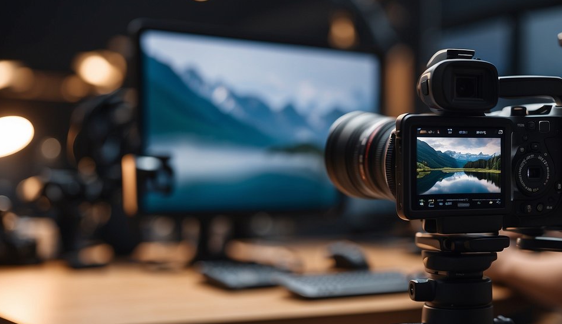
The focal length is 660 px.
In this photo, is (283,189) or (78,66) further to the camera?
(78,66)

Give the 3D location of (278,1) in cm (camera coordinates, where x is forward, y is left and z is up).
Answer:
(646, 2, 158)

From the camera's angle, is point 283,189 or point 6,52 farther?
point 6,52

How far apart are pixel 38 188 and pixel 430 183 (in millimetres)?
1146

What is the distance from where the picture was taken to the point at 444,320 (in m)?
0.70

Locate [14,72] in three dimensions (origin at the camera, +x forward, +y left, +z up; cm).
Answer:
(363, 145, 49)

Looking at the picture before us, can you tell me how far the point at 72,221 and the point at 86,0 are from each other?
3939mm

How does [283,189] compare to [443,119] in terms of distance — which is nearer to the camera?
[443,119]

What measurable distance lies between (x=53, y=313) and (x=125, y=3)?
4756 millimetres

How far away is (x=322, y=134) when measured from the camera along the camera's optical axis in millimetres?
1623

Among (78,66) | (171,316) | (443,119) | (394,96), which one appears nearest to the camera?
(443,119)

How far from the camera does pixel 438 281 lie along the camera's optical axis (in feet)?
2.31

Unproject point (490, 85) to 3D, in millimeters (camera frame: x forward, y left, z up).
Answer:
(664, -215, 78)

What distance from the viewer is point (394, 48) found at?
2.25 m

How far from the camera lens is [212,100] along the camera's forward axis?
1.46 metres

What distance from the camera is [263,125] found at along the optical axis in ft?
5.01

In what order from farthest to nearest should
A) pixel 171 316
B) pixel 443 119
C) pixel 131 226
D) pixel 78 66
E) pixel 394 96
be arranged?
pixel 78 66, pixel 394 96, pixel 131 226, pixel 171 316, pixel 443 119

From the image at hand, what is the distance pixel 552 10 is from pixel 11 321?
4226 millimetres

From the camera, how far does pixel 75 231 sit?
157 cm

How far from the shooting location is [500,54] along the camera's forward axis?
4.31m

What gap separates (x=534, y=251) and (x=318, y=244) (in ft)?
4.06

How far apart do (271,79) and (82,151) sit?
48cm

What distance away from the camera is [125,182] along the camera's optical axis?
4.67ft
